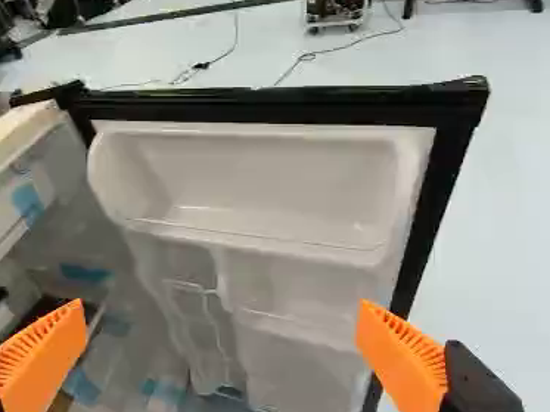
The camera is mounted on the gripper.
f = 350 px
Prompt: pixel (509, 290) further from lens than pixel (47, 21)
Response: nope

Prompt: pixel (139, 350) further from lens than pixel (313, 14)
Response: nope

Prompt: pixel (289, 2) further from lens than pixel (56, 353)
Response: yep

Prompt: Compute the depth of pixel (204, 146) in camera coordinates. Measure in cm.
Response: roughly 43.3cm

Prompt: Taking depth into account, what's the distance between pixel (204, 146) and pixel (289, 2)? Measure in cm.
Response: roughly 414.4cm

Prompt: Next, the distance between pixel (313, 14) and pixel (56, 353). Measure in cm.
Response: roughly 338.0cm

